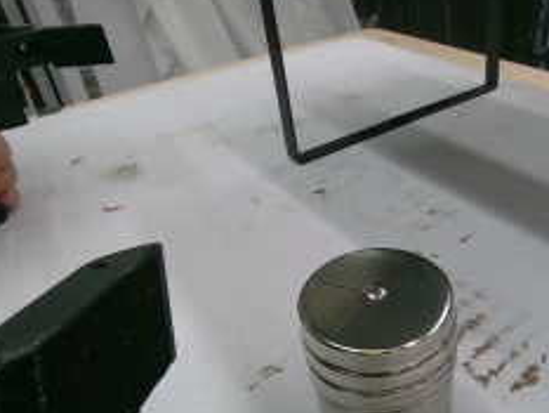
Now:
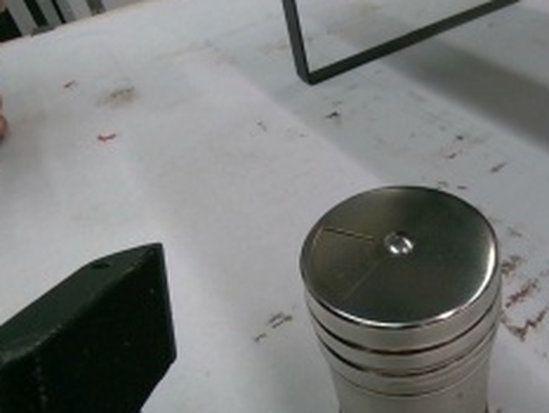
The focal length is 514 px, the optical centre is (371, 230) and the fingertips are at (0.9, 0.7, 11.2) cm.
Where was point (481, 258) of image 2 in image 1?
[440, 302]
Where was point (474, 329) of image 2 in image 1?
[434, 357]
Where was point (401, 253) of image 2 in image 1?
[377, 299]
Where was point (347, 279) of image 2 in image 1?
[335, 318]
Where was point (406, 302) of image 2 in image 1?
[381, 334]
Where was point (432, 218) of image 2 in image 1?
[402, 272]
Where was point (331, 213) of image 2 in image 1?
[321, 270]
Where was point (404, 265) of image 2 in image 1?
[379, 307]
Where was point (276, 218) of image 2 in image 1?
[269, 282]
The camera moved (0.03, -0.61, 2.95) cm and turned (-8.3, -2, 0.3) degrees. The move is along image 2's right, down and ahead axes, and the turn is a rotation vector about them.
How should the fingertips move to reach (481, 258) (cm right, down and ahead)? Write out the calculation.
Match in image 1: (440, 302)
Lens distortion: small
Without the rotation = (440, 302) rotated by (8.3, 2, -0.3) degrees = (458, 227)
Shift in y = 227 − 258 = -31 px
Pixels from centre = 227 − 230 = -3 px
Depth = (focal length × move down − pixels from centre × move ahead) ÷ shift = (514 × (-0.61) − (-3) × 2.95) ÷ (-31) = (-313.54 − (-8.85)) ÷ (-31) = -304.69 ÷ (-31) = 9.8 cm
Right of the camera = (x − centre x) × depth ÷ focal length = (481 − 371) × 9.8 ÷ 514 = 2.1 cm
Down from the camera = (y − centre y) × depth ÷ focal length = (258 − 230) × 9.8 ÷ 514 = 0.5 cm
Offset = (right, down, depth) − fingertips = (2.1, 0.5, 9.8) − (0.9, 0.7, 11.2) = (1.2, -0.2, -1.4) cm
Between the fingers? yes
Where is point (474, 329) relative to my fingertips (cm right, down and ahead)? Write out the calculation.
Match in image 1: (434, 357)
Lens distortion: small
Without the rotation = (434, 357) rotated by (8.3, 2, -0.3) degrees = (451, 280)
Shift in y = 280 − 329 = -49 px
Pixels from centre = 280 − 230 = 50 px
Depth = (focal length × move down − pixels from centre × move ahead) ÷ shift = (514 × (-0.61) − 50 × 2.95) ÷ (-49) = (-313.54 − 147.5) ÷ (-49) = -461.04 ÷ (-49) = 9.4 cm
Right of the camera = (x − centre x) × depth ÷ focal length = (474 − 371) × 9.4 ÷ 514 = 1.9 cm
Down from the camera = (y − centre y) × depth ÷ focal length = (329 − 230) × 9.4 ÷ 514 = 1.8 cm
Offset = (right, down, depth) − fingertips = (1.9, 1.8, 9.4) − (0.9, 0.7, 11.2) = (1.0, 1.1, -1.8) cm
Between the fingers? yes
